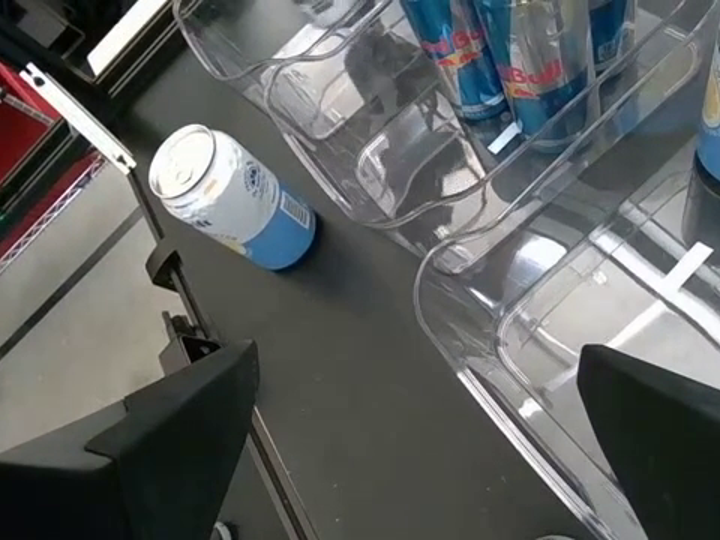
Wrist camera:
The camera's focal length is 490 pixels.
### How wide is the soda can at column 219, row 192, for grasping purposes (inches)? Number only.
2.4

### Length of the soda can at column 219, row 192 (inches)? Number only.
5.0

### Which is nearest the camera out of the blue-tabbed can at column 537, row 29 and the soda can at column 219, row 192?
blue-tabbed can

